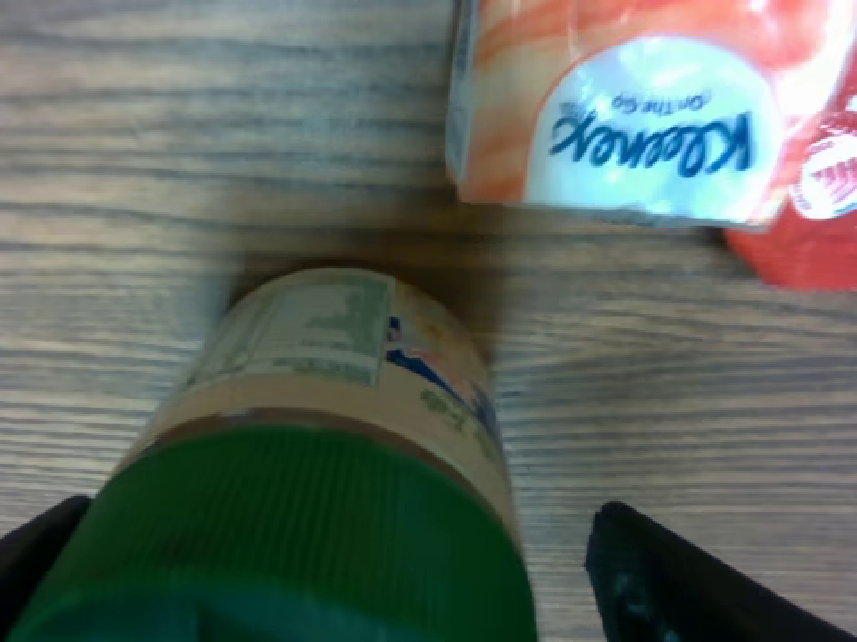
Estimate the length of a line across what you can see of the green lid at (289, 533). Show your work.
True size ≈ 5.3 cm
Endpoints: (75, 533), (504, 533)
Size in the image = 504 - 75 = 429 px
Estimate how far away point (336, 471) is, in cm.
6.8
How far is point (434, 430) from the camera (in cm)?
8.1
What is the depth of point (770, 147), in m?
0.085
